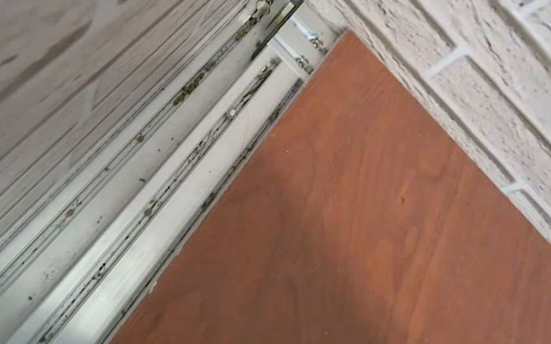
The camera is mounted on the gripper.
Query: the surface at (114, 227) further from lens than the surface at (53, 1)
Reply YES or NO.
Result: YES
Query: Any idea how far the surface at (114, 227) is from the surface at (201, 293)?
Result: The distance from the surface at (114, 227) to the surface at (201, 293) is 0.072 m.
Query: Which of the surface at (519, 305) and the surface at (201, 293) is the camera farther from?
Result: Looking at the surface at (519, 305) and the surface at (201, 293), the one further back is the surface at (519, 305).
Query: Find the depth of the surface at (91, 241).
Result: The z-distance from the camera to the surface at (91, 241) is 0.279 m.
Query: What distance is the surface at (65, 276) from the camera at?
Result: Looking through the camera, the surface at (65, 276) is about 0.266 m away.
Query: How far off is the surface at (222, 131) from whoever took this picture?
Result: Measured from the camera, the surface at (222, 131) is 0.340 m away.
